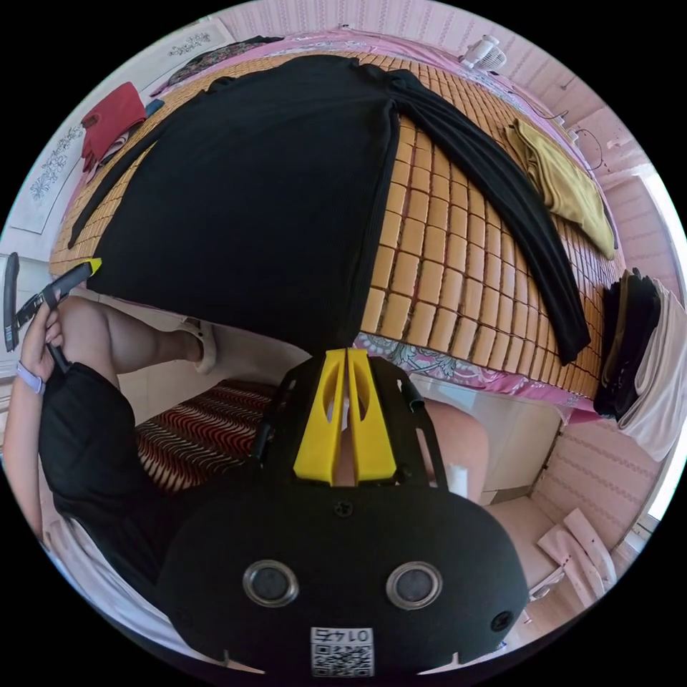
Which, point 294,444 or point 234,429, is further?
point 234,429

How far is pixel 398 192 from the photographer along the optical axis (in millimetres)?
160

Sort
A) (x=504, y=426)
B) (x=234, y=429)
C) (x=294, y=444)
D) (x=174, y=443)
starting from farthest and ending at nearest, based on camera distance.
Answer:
(x=504, y=426) > (x=234, y=429) > (x=174, y=443) > (x=294, y=444)

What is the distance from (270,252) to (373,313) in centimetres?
10.7

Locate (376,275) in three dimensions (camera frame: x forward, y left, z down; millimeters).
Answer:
(164, -28, -64)

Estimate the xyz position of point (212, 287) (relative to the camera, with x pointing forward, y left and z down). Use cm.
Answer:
(16.3, 12.7, -6.0)

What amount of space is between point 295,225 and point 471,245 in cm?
17.4

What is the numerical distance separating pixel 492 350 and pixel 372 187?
20.0 cm

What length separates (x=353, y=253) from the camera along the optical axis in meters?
0.16

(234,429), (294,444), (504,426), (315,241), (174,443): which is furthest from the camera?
(504,426)

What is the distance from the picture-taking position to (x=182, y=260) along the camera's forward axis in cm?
15.8

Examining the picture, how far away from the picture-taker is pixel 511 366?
0.567ft

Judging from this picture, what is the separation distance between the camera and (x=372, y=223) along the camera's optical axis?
157 mm

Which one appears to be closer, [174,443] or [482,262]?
[482,262]

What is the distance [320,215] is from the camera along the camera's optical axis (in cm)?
15.8

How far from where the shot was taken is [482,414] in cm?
72.5

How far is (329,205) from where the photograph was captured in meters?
0.16

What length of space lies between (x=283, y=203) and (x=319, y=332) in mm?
130

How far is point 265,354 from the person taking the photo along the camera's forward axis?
0.71 metres

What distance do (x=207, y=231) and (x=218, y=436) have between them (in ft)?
1.12

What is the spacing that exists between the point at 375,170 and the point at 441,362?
210 millimetres

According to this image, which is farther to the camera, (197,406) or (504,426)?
(504,426)

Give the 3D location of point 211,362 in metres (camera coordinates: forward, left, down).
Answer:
(0.694, 0.527, 0.049)
